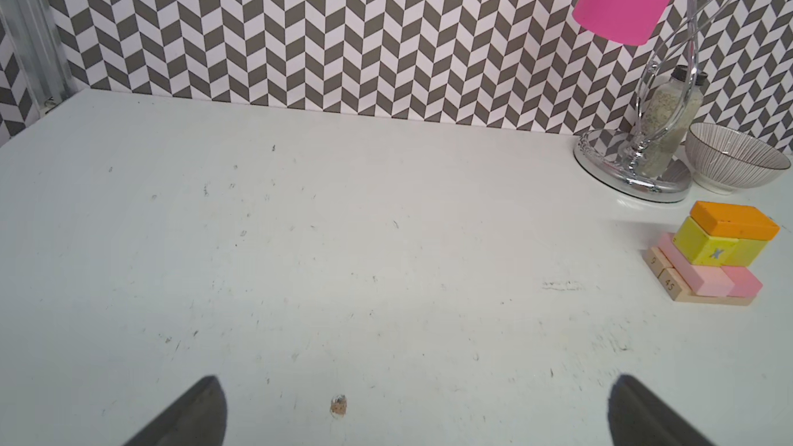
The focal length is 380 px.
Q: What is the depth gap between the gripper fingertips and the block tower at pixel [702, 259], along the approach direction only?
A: 0.206 metres
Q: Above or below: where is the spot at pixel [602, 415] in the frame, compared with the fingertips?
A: below
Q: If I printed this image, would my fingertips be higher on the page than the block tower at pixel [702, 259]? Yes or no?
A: no
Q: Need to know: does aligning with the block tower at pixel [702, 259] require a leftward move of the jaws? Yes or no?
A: no
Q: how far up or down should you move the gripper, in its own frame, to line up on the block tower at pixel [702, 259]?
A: 0.121 metres down
